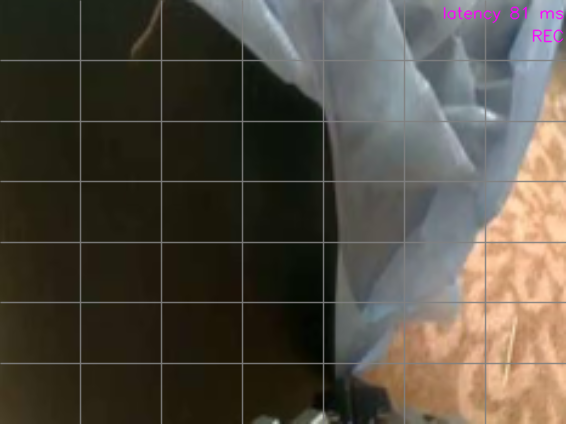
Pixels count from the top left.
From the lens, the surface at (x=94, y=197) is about 15.0 cm away.
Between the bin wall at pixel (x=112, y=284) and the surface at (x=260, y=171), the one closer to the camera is the surface at (x=260, y=171).
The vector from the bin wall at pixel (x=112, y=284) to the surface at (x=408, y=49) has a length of 10.2 cm.
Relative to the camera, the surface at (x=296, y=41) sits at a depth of 11.6 cm.
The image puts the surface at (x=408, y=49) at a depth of 12.2 cm.
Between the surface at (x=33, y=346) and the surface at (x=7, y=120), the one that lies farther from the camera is the surface at (x=33, y=346).
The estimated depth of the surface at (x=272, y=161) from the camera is 14.0 cm.
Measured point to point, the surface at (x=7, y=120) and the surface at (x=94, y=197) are 2.6 cm apart.
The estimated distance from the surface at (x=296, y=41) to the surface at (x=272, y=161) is 3.0 cm.
